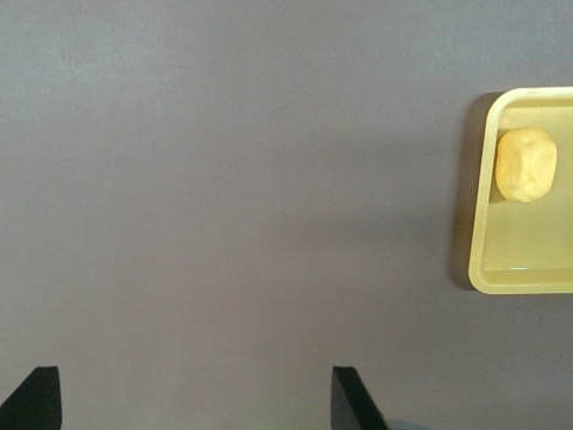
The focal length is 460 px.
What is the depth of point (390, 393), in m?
0.687
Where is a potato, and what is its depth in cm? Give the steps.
Location: (526, 164)
Edge pixels: (521, 203), (529, 128)
Apparent size = sqrt((529 - 521)^2 + (203 - 128)^2) = 75 px
True size ≈ 8.9 cm
Distance from the camera = focal length * true size / apparent size = 460 * 8.9 / 75 = 54.6 cm
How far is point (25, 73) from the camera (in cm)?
58.7
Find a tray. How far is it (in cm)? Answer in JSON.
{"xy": [543, 266], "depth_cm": 62.2}
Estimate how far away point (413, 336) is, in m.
0.660
